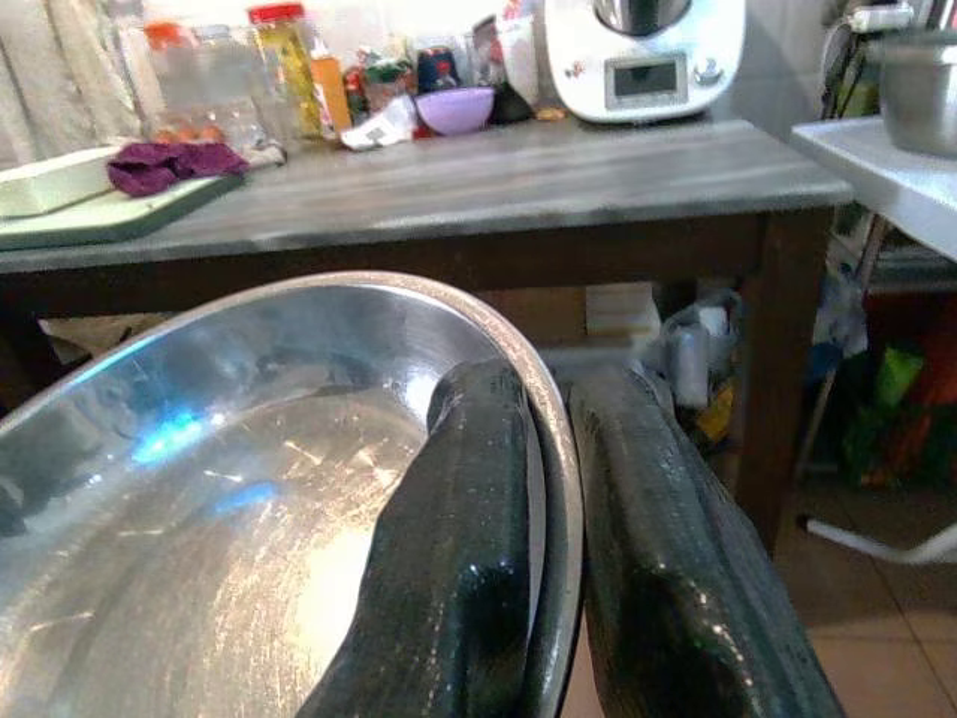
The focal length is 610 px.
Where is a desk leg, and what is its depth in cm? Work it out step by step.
Position in the image: (782, 292)
Edges: (743, 371), (802, 380)
Apparent size = √((802 - 743)² + (380 - 371)²) = 60 px
Real size ≈ 6.6 cm
Depth = focal length × real size / apparent size = 610 × 6.6 / 60 = 67.1 cm
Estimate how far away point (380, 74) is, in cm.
108.2
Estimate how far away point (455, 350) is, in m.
0.141
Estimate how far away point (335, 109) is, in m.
1.070
